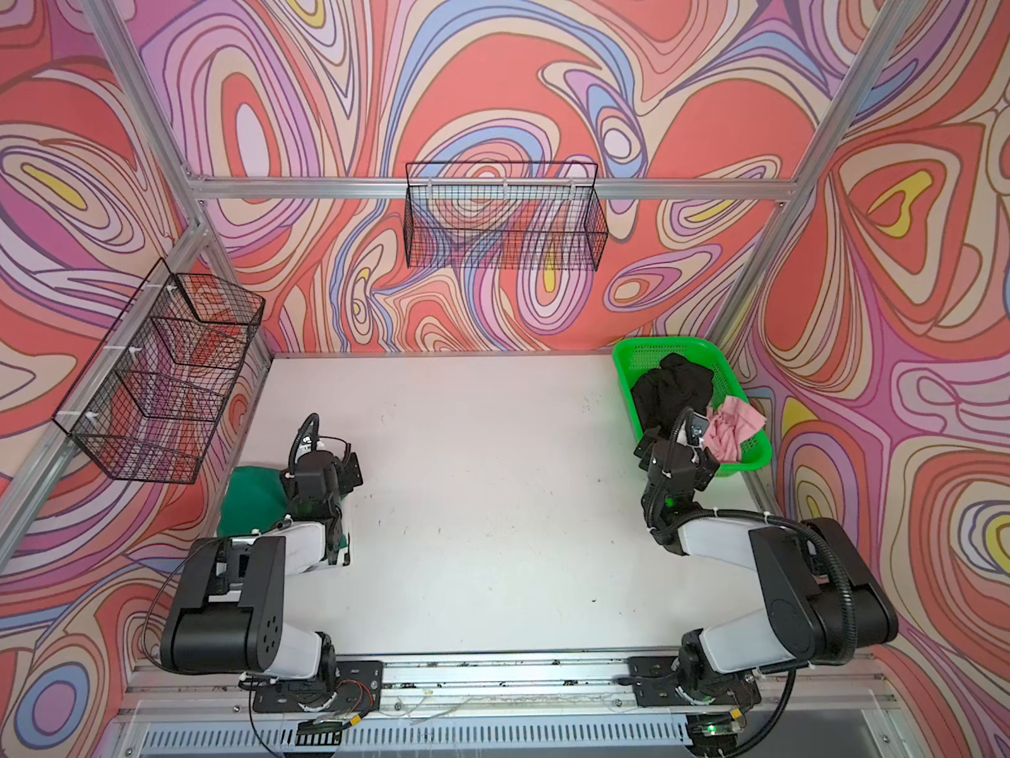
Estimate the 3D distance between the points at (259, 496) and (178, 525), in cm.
19.2
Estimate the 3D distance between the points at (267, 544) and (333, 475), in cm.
28.6
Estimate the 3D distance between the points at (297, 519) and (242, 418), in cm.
55.9
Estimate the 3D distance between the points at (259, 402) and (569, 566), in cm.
82.9
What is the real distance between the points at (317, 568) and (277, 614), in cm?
41.0
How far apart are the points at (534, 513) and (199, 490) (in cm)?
70.5
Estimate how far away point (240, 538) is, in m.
0.505
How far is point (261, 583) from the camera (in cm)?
49.8
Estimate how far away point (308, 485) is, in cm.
71.3
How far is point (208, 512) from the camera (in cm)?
99.7
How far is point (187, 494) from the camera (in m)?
0.918
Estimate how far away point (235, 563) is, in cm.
50.0
